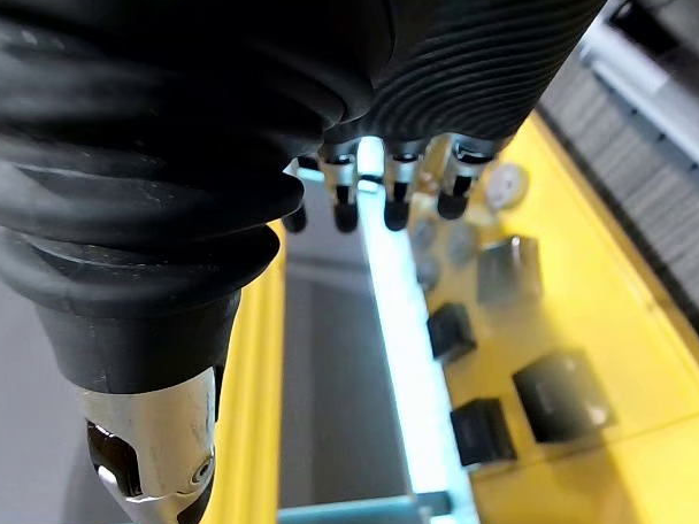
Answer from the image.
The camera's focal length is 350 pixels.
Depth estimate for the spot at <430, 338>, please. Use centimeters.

approx. 69cm

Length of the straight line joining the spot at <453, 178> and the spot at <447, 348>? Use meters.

approx. 0.53m

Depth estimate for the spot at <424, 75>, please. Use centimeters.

approx. 8cm

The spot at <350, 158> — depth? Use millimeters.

approx. 133mm

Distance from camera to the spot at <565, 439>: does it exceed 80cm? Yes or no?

no

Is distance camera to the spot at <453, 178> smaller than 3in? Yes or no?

no

